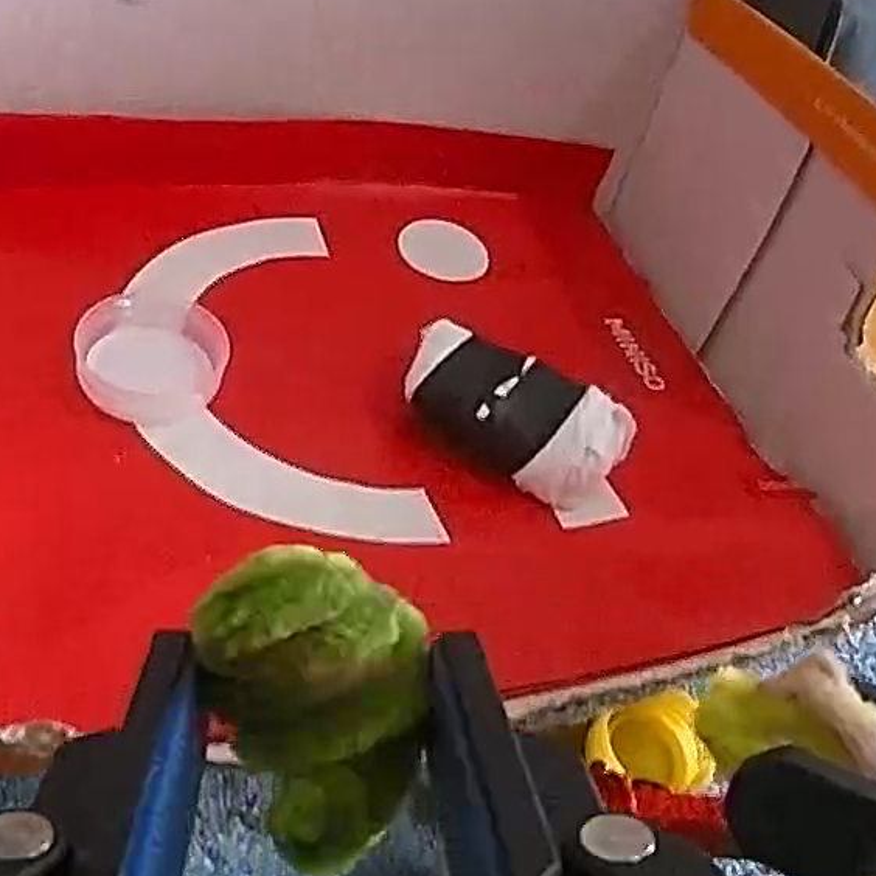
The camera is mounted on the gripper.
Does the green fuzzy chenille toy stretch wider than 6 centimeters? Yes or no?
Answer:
no
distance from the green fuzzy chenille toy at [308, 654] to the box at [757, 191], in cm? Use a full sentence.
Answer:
A string stretched from the green fuzzy chenille toy at [308, 654] to the box at [757, 191] would measure 25.8 centimeters.
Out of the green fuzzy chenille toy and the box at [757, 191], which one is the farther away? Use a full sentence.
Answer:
Comparing how far the green fuzzy chenille toy and the box at [757, 191] are from the camera, the farther is the box.
